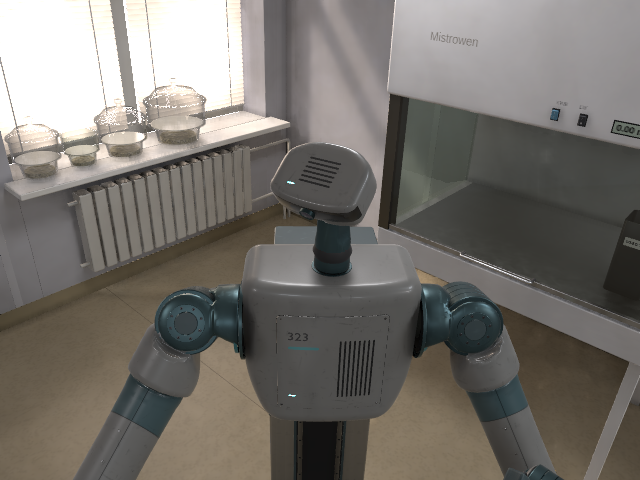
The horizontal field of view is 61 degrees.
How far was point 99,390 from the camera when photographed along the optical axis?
100.00 inches

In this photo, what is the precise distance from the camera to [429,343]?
90.5cm

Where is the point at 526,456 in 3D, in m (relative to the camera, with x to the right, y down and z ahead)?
(0.368, 0.386, 0.959)

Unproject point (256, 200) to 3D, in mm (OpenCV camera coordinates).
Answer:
(-458, -285, 3886)

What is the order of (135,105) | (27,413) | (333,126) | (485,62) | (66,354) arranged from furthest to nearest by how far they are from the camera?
(333,126) > (135,105) > (66,354) > (27,413) > (485,62)

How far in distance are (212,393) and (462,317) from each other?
1.902 metres

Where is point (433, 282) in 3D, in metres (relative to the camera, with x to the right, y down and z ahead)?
(0.728, 0.273, 3.456)

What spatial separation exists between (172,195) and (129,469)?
2567 millimetres

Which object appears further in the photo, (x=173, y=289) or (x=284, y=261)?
(x=173, y=289)

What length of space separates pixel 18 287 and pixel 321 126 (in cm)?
211.6

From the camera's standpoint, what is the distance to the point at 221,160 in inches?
136.67

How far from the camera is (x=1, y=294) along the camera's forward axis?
2836mm

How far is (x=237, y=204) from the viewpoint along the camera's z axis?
3711 millimetres

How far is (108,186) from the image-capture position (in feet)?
9.699

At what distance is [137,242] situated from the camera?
3205mm

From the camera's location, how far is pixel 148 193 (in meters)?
3.151

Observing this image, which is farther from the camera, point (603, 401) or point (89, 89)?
point (89, 89)

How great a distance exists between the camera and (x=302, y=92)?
3.760 metres

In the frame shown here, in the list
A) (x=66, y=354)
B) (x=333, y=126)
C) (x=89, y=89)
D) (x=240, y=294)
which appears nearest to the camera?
(x=240, y=294)

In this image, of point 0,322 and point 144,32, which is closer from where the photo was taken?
point 0,322

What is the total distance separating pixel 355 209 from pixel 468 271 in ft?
4.559

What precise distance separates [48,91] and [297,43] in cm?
159.9

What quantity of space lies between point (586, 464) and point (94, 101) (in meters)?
3.065
